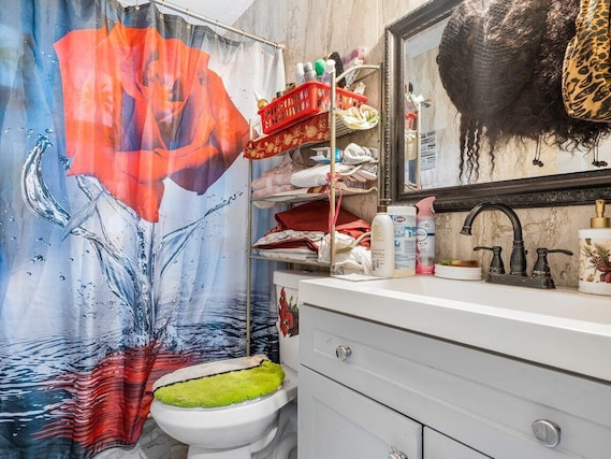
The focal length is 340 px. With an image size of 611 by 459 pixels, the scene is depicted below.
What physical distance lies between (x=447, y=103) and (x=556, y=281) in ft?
1.99

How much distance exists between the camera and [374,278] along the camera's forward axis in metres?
1.01

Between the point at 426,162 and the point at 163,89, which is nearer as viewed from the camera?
the point at 426,162

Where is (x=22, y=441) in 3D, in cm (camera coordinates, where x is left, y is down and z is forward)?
(107, 80, 126)

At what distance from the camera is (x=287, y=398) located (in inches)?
48.3

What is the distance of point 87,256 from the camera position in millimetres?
1370

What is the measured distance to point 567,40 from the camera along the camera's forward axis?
855mm

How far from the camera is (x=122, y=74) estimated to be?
4.72ft

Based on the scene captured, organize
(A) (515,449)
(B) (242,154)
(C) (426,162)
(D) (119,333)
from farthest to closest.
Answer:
(B) (242,154) > (D) (119,333) > (C) (426,162) > (A) (515,449)

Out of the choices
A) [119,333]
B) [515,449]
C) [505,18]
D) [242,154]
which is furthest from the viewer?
[242,154]

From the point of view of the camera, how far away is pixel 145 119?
1.47 m

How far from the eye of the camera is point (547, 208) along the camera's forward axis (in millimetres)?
911

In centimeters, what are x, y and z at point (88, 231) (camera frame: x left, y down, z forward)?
(89, 1, 137)

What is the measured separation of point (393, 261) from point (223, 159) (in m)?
1.02

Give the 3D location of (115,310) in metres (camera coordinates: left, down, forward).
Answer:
(0.80, 0.34, 1.42)

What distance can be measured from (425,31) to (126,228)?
137 cm

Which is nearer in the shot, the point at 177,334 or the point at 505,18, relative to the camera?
the point at 505,18

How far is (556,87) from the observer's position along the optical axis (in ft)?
2.87

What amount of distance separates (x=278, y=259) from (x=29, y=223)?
966 millimetres

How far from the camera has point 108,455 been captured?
4.65ft

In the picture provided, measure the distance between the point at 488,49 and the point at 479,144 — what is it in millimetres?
268

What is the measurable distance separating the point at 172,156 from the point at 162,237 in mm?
371
